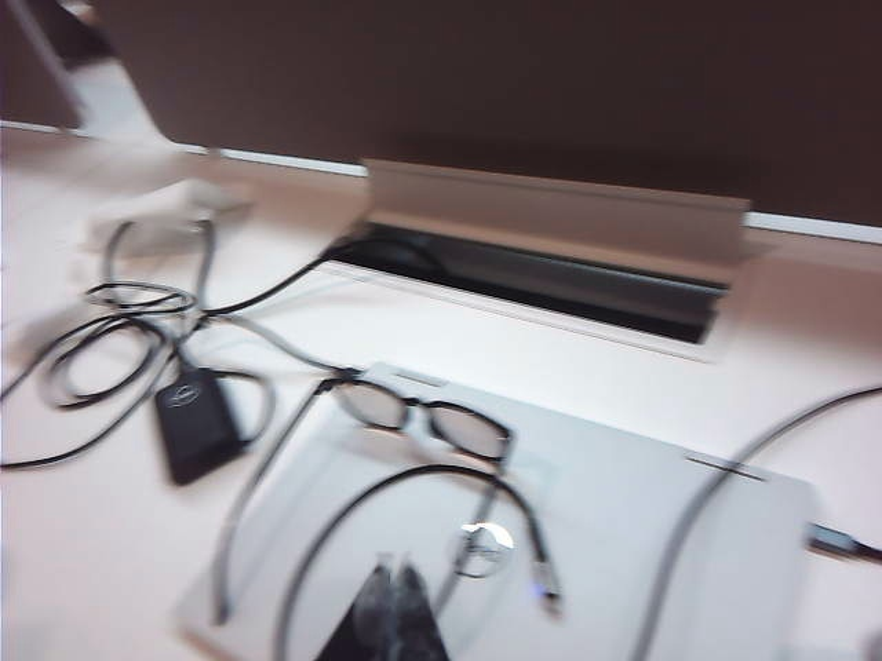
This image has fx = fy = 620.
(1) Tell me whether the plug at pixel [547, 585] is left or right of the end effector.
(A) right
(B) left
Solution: A
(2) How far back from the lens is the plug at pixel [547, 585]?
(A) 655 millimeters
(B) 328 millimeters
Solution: B
